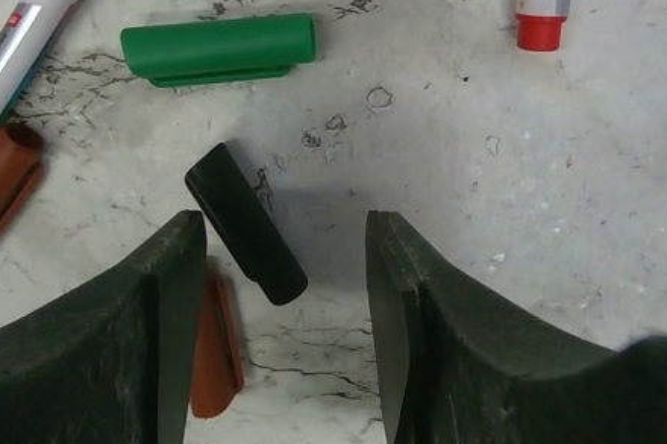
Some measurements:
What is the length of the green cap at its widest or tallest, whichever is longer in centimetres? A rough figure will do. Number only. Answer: 4
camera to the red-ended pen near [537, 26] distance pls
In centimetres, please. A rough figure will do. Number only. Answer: 14
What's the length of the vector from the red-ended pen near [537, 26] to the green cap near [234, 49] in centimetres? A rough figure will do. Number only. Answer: 6
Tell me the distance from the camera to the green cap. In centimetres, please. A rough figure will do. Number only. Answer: 14
